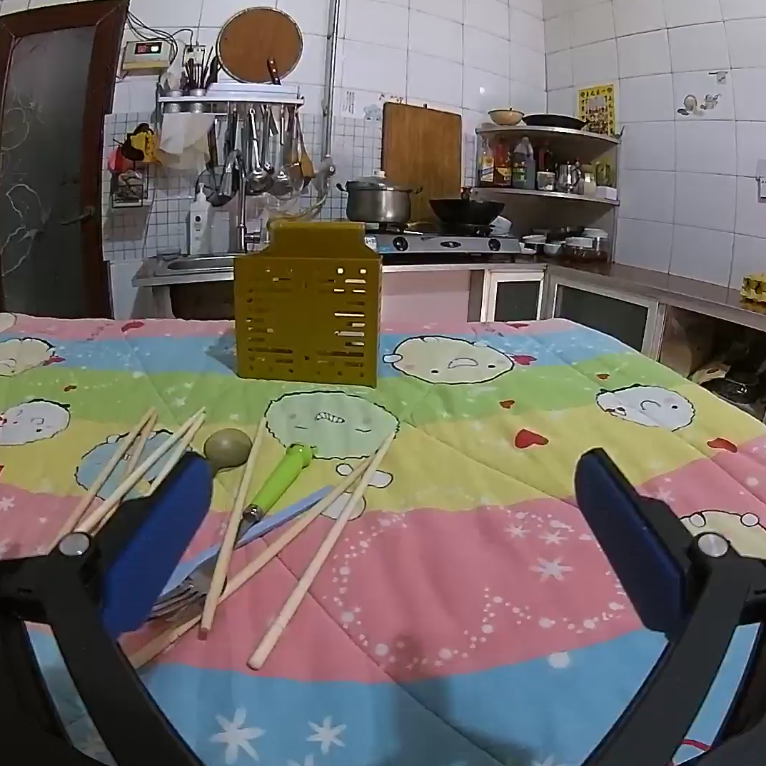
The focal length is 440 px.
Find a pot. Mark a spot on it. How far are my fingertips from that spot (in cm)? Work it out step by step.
Where the fingertips would meet: at (394, 444), depth ≈ 12.9 cm
Pot: at (375, 200), depth ≈ 154.4 cm
Forward = object depth − fingertip depth = 154.4 − 12.9 = 141.5 cm
Right of the fingertips ≈ -5.5 cm
Down from the fingertips ≈ -47.6 cm
Distance = √(forward² + right² + down²) = √(141.5² + (-5.5)² + (-47.6)²) = 149.4 cm
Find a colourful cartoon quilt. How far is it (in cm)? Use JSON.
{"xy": [467, 632], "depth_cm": 15.9}
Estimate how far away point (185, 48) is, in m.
1.38
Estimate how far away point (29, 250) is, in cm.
132.7
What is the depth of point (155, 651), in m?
0.13
